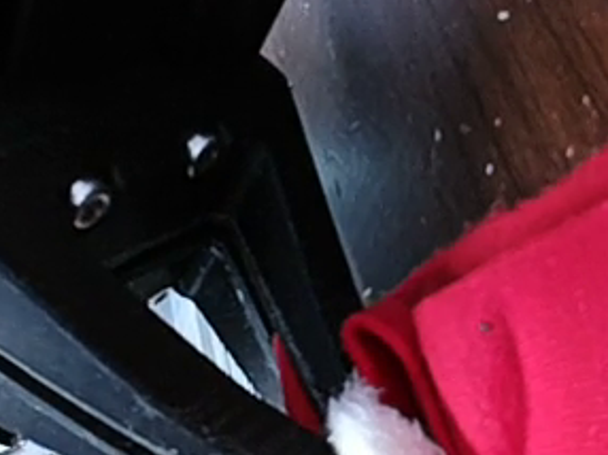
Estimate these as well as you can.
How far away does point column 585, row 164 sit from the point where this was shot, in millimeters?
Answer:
69 mm
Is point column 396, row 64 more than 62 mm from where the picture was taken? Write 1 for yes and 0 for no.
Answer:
1
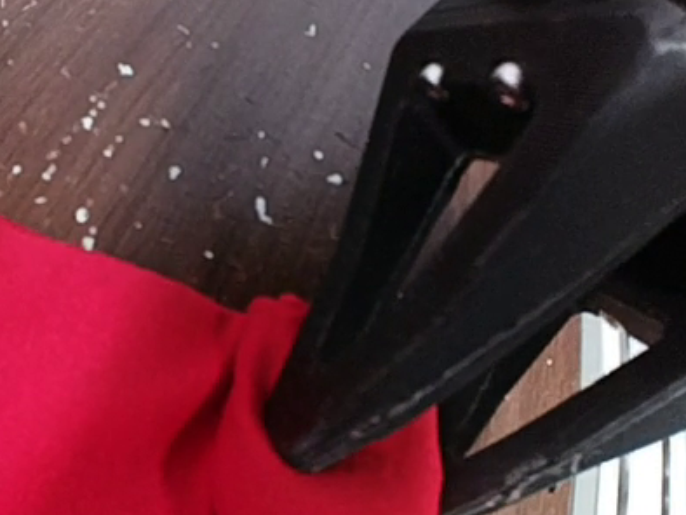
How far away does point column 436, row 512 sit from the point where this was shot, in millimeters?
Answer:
88 mm
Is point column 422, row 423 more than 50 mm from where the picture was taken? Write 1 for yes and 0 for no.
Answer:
1
